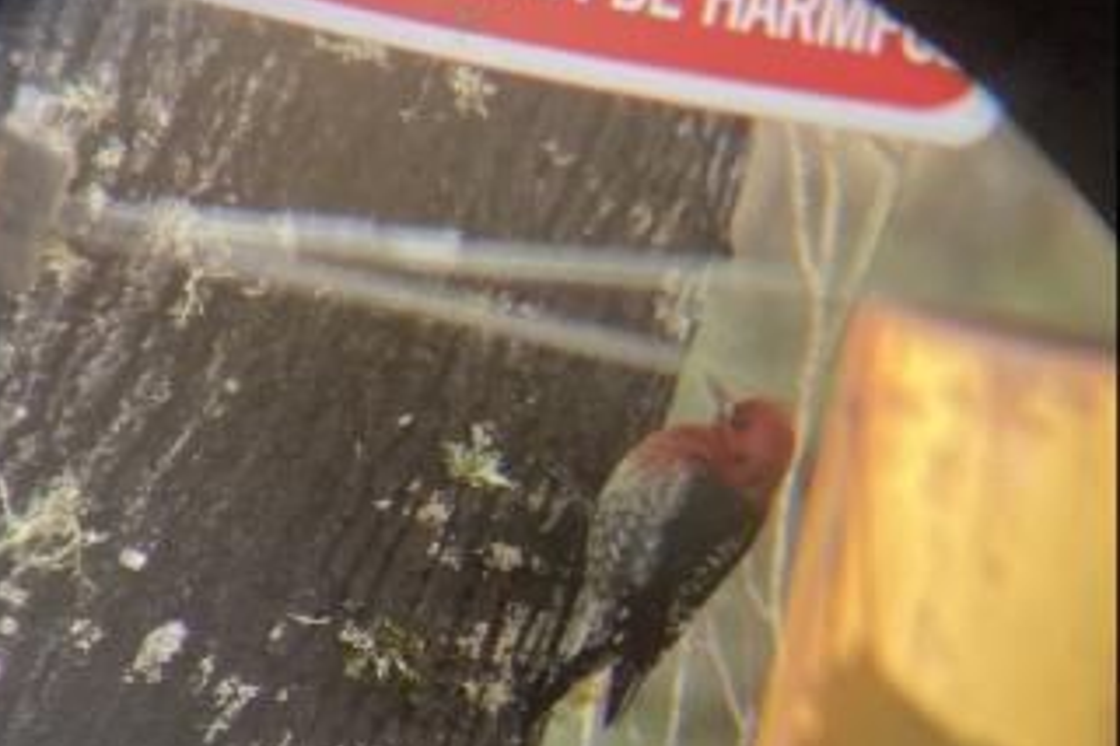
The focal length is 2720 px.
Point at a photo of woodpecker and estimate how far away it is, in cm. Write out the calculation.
Pixel: (670, 541)
Edges: (547, 709), (761, 401)
Span in the image = sqrt((761 - 547)^2 + (709 - 401)^2) = 375 px
True span ≈ 18.5 cm
Depth = focal length * true span / span in the image = 2720 * 18.5 / 375 = 134.2 cm
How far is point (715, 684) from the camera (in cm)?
135.3
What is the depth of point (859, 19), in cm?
127.8
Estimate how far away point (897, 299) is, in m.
1.307
